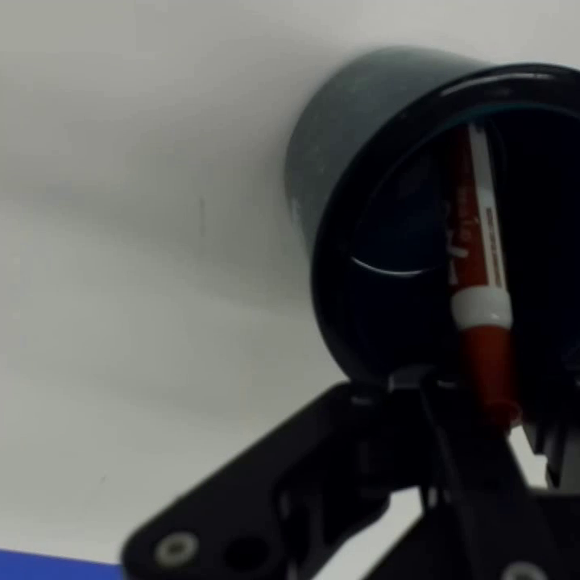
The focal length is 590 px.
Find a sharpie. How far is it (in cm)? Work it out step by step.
Location: (479, 266)
Endpoints: (449, 283), (505, 277)
Apparent size = √((505 - 449)² + (283 - 277)²) = 56 px
Physical size ≈ 1.5 cm
Depth = focal length · physical size / apparent size = 590 · 1.5 / 56 = 15.8 cm
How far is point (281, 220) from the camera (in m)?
0.232
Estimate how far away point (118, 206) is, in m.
0.215
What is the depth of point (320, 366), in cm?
26.8
